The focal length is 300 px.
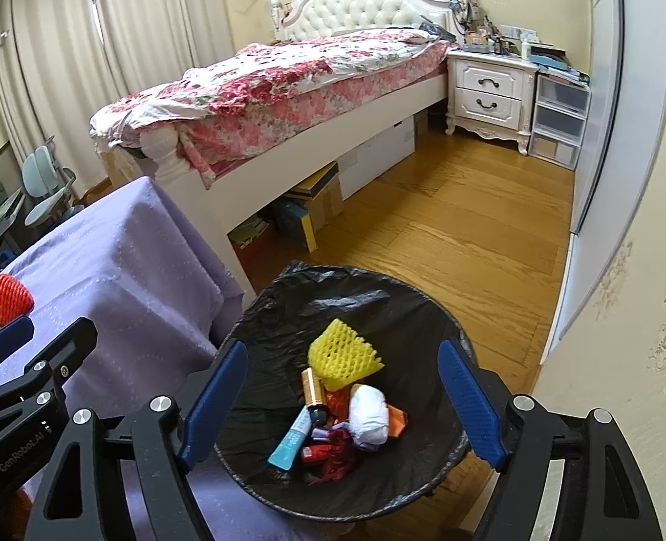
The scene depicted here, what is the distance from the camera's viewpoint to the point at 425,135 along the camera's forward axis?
66.50 inches

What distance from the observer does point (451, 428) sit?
21.9 cm

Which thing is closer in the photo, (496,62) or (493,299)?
(493,299)

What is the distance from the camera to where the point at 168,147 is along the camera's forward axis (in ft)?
1.853

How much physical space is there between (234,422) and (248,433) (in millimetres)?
19

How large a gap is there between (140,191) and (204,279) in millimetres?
174

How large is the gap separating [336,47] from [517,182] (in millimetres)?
1057

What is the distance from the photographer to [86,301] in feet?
0.663

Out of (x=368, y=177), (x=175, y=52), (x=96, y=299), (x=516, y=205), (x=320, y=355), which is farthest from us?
(x=175, y=52)

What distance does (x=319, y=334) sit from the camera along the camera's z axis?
357 mm

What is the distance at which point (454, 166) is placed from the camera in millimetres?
1386

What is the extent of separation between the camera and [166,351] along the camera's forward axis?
29.5cm

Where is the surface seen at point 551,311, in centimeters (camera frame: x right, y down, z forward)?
(67.6, 13.1, 74.8)

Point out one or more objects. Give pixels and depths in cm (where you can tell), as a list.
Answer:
- floor (465, 243): 101.1 cm
- black bag (343, 282): 35.8 cm
- yellow foam net (343, 355)
- purple cloth (123, 267): 26.7 cm
- teal tube (291, 443): 28.1 cm
- white wad (367, 414): 26.8 cm

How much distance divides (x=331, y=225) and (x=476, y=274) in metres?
0.583

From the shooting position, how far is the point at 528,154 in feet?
4.643

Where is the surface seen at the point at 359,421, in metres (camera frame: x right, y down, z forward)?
(0.025, 0.146, 0.265)

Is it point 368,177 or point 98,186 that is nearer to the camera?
point 368,177
